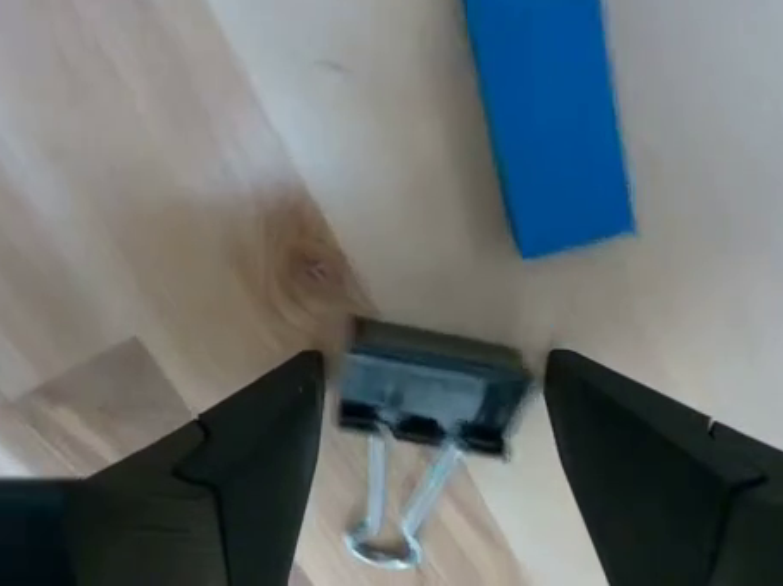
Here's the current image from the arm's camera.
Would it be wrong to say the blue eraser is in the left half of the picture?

yes

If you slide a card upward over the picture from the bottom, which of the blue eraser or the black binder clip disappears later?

the blue eraser

